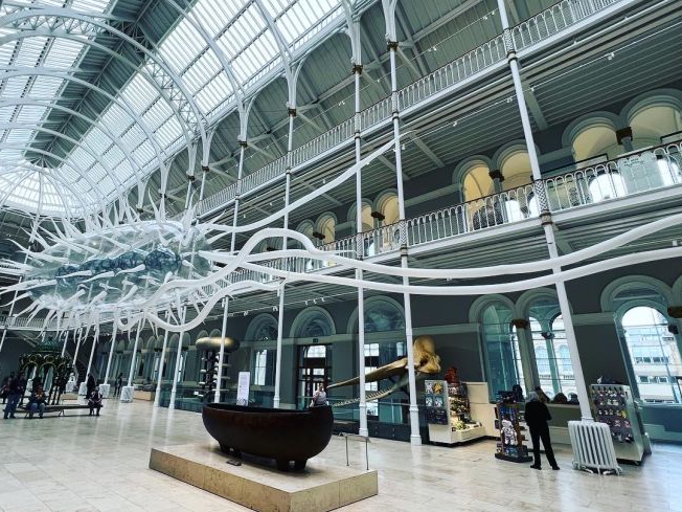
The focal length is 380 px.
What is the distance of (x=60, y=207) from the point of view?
25.8 m

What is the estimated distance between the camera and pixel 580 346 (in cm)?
969

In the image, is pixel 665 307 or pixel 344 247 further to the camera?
pixel 344 247

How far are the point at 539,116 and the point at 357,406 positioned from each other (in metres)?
9.44

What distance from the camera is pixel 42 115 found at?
19.9m

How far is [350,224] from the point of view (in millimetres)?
14249

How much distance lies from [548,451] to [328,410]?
13.8 feet

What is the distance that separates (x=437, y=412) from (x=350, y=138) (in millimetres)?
7298

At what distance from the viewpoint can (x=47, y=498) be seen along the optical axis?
370 centimetres

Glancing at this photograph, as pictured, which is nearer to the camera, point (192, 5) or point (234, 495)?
point (234, 495)

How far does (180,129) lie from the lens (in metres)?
18.4

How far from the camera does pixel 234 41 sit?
1442 cm

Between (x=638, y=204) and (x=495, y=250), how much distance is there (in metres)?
2.81

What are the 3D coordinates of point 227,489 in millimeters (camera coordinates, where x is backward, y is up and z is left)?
(-4128, -2584, 1271)

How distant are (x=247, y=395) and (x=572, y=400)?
8.73 m

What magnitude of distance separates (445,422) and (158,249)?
297 inches

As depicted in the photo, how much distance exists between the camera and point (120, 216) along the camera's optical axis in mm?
3383

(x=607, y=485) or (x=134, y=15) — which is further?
(x=134, y=15)

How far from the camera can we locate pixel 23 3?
10.6 meters

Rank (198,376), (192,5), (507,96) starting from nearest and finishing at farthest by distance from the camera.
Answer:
(507,96), (192,5), (198,376)

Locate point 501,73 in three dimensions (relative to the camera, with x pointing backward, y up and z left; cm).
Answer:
(-883, 403, -350)

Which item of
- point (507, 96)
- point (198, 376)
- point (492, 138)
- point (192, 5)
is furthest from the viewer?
point (198, 376)

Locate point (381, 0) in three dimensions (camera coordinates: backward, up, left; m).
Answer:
(-11.83, 7.79, -1.17)
